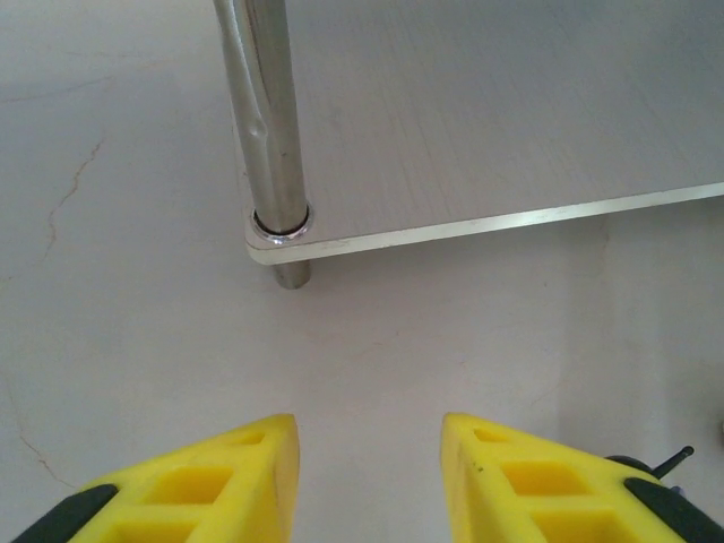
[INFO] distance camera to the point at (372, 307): 0.275m
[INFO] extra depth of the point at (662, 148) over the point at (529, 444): 0.188m
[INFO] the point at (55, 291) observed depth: 0.267m
